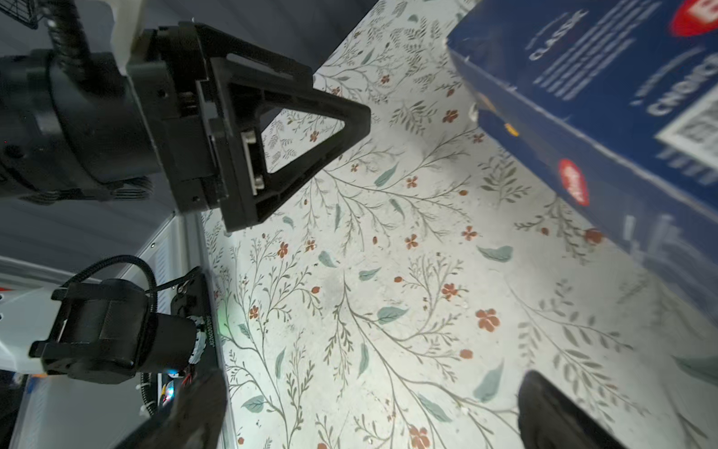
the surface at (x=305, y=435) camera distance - 28.1 centimeters
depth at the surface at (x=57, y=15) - 11.9 centimeters
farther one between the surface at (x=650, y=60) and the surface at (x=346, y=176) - the surface at (x=346, y=176)
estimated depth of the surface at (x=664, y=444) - 16.0 centimeters
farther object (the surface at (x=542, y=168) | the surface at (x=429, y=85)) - the surface at (x=429, y=85)
